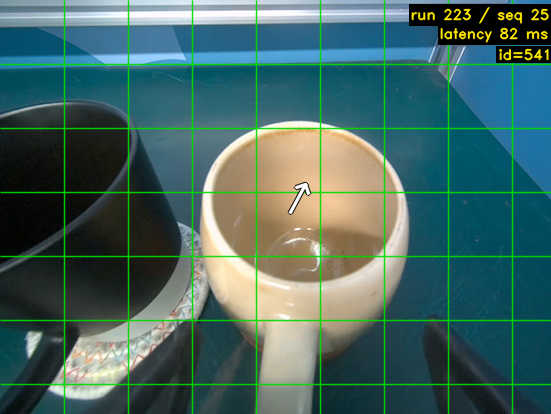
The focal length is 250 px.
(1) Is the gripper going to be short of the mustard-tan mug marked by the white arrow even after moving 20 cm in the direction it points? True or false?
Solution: false
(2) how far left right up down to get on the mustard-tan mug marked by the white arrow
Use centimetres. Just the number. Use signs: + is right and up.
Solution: +0.3, +2.0
